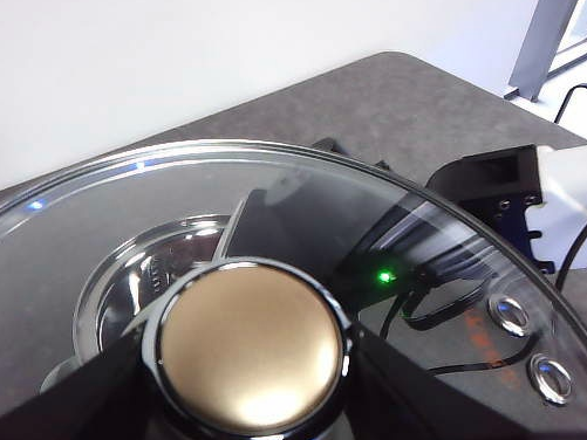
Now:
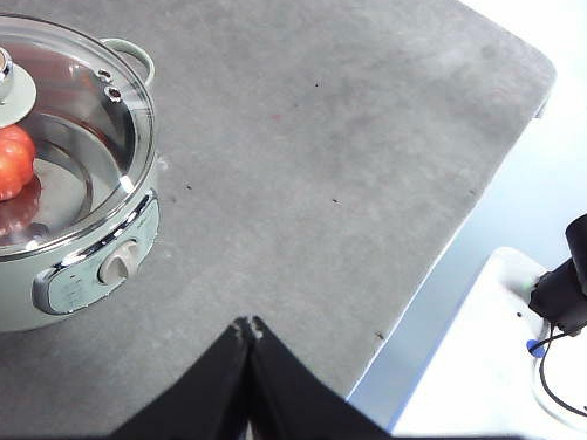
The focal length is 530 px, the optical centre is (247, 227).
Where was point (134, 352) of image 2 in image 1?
out of view
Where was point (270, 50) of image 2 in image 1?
hidden
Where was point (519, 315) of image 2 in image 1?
out of view
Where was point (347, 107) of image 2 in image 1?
hidden
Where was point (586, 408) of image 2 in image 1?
out of view
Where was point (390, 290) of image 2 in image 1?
out of view
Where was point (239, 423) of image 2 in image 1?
on the gripper
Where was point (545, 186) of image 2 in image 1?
out of view
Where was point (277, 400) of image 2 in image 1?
on the gripper
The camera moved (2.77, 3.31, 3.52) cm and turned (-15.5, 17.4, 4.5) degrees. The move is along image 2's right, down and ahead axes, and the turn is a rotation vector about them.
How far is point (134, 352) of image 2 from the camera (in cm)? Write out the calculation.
In image 1: out of view, so can't triangulate
Depth ≈ 46.3 cm
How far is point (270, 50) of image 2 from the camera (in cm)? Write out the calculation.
In image 1: hidden, so can't triangulate
Depth ≈ 72.1 cm
